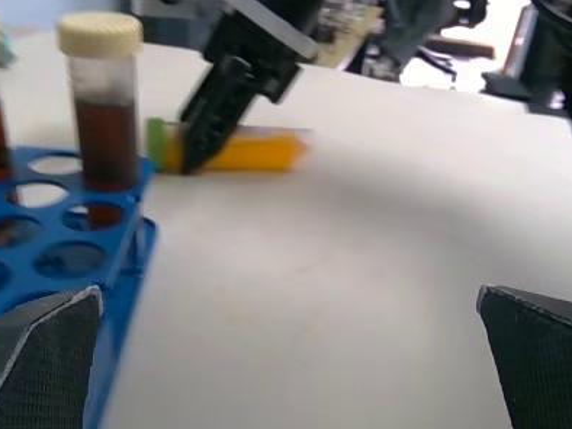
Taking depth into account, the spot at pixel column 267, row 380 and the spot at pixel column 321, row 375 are 2.2 centimeters apart.
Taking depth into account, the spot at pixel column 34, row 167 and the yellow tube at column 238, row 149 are 14.2 centimeters apart.
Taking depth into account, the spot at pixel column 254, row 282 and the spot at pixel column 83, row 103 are 11.7 centimeters apart.
